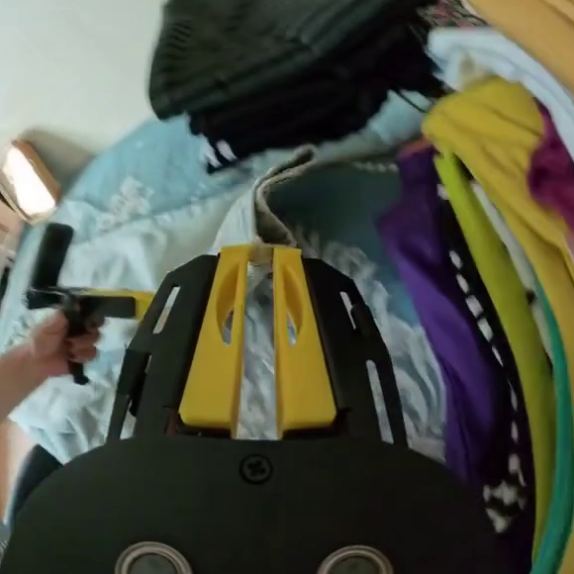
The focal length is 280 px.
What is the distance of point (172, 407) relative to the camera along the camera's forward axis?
62 millimetres

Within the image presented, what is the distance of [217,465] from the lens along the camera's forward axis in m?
0.05

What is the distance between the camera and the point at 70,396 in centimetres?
38.4

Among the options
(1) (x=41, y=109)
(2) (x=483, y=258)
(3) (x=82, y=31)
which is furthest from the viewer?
(1) (x=41, y=109)

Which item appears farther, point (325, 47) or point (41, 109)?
point (41, 109)

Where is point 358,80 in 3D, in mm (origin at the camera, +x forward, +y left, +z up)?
(250, -86, 225)

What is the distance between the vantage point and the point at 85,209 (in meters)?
0.64

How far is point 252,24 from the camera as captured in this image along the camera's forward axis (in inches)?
9.13

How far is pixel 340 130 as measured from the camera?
0.31m

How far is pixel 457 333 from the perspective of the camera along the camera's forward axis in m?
0.18

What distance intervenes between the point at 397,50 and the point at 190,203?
0.37 metres

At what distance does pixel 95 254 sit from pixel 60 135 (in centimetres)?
57.4

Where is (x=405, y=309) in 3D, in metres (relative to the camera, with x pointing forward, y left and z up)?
(0.240, -0.107, -0.021)

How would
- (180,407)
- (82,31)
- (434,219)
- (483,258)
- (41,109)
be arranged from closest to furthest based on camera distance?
(180,407) → (483,258) → (434,219) → (82,31) → (41,109)

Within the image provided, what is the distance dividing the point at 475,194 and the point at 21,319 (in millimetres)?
1094

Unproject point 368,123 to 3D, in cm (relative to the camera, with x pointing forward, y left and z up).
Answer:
(29.5, -10.4, 19.6)

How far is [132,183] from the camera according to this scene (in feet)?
1.81

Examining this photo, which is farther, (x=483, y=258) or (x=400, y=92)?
(x=400, y=92)

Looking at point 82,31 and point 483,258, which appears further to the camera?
point 82,31

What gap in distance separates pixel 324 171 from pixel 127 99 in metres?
0.69

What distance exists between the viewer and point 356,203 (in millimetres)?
293

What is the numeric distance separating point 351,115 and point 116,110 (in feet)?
2.44

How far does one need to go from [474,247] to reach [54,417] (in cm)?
64.7
